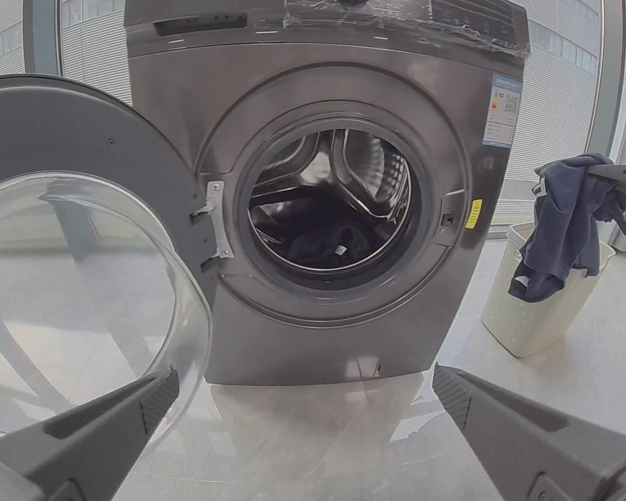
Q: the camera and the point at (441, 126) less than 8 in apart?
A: No.
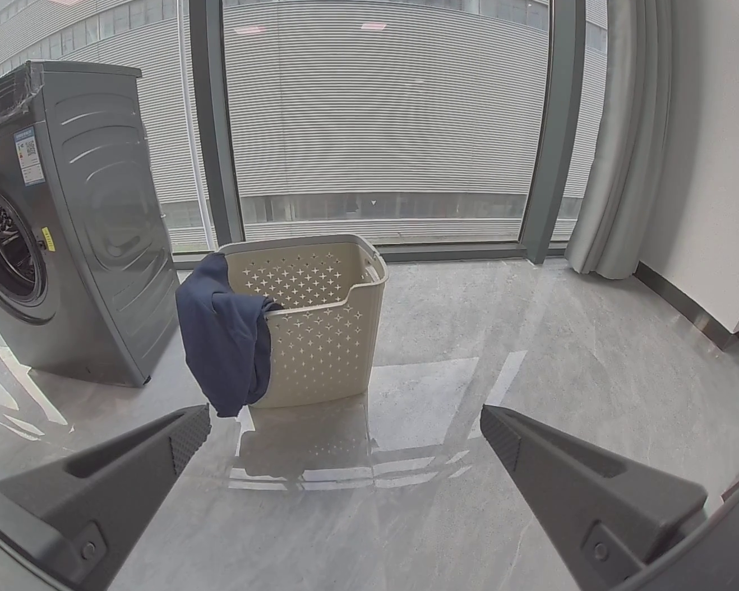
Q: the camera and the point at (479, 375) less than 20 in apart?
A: No.
